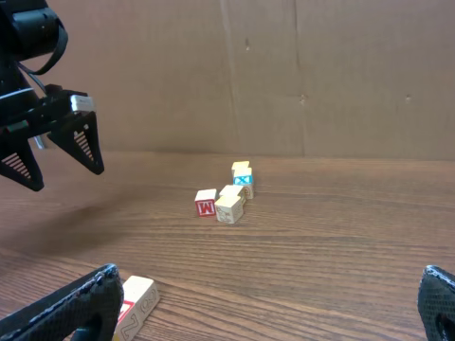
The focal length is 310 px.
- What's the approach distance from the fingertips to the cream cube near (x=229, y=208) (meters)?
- Approx. 0.306 m
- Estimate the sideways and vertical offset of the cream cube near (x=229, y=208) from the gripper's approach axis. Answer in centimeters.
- Left by 5.7 cm, down by 16.4 cm
